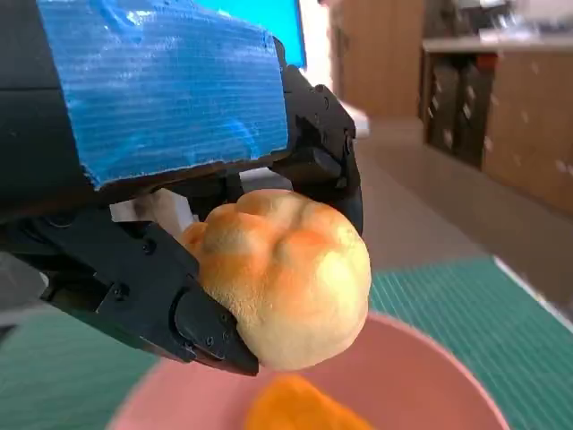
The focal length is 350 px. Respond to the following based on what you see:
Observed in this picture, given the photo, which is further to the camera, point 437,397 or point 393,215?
point 393,215

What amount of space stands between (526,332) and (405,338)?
0.182 meters

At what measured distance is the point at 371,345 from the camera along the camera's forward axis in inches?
9.50

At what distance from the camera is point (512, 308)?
0.357 meters

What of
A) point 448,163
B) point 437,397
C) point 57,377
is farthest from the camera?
point 448,163

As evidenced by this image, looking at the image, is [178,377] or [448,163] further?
[448,163]

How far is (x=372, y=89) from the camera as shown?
347.6 centimetres

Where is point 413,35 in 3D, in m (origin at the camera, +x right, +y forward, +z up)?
(1.186, 3.232, 1.689)

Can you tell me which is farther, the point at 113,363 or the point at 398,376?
the point at 113,363

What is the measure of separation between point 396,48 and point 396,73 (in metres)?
0.223

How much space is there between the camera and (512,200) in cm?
202.4

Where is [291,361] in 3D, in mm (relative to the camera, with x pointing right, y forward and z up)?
(2, 104, -43)

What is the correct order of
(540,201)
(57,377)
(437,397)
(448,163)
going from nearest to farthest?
1. (437,397)
2. (57,377)
3. (540,201)
4. (448,163)

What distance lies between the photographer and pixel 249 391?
0.243 meters

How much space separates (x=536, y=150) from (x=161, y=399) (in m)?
2.287

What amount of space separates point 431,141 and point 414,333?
122.26 inches

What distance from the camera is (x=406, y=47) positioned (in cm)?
328.3

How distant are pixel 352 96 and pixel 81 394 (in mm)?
3609

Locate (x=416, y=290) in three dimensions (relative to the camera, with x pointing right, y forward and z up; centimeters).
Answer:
(15.0, 39.9, -8.4)

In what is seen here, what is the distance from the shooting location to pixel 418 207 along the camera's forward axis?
2079 millimetres

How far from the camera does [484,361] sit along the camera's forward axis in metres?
0.302

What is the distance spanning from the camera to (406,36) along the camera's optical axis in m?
3.240

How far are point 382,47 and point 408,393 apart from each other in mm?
3634
